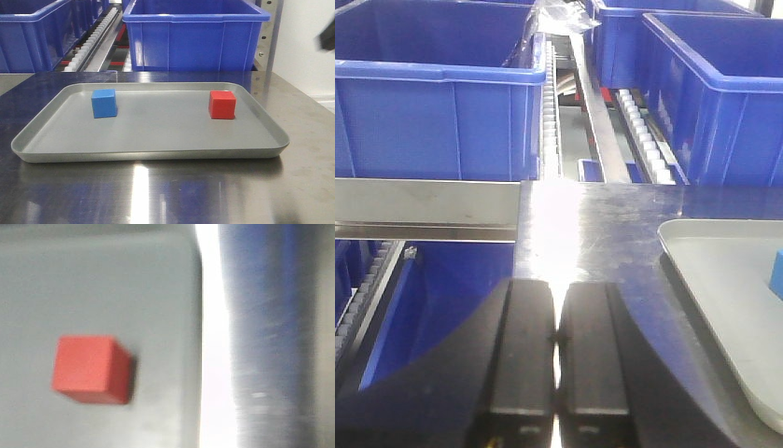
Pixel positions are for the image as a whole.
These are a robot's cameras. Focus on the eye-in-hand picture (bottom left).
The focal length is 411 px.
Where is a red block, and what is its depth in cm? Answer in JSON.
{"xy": [91, 370], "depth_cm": 25.2}
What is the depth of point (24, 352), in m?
0.320
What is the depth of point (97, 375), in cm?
25.0
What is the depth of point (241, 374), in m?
0.278
